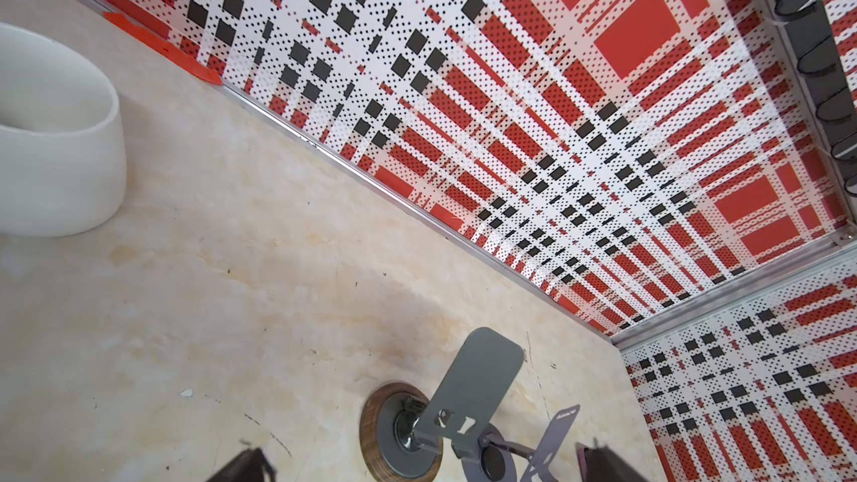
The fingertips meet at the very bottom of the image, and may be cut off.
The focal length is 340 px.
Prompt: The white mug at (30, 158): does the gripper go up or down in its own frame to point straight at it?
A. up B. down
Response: A

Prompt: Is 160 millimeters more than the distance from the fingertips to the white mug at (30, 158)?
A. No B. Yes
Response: A

